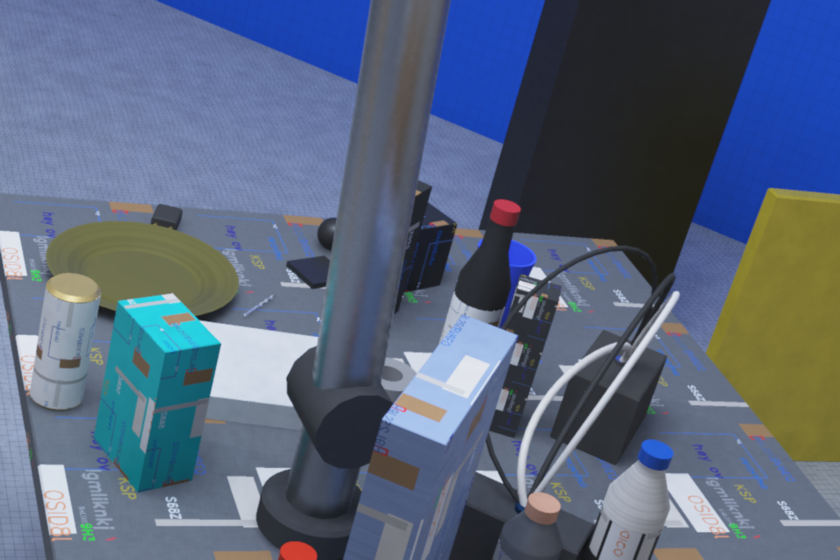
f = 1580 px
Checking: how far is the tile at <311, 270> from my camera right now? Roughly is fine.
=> It's 2.0 m away.
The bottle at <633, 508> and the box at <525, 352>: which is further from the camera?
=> That would be the box.
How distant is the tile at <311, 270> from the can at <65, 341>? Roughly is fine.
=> About 0.5 m.
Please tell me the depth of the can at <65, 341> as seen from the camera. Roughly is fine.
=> About 1.5 m from the camera.
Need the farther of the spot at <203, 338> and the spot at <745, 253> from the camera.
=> The spot at <745, 253> is further away.
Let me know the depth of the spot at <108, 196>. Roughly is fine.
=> Close to 3.5 m.
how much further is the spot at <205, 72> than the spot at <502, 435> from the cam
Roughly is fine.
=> 2.5 m.
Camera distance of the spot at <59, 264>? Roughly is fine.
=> Maybe 1.8 m.
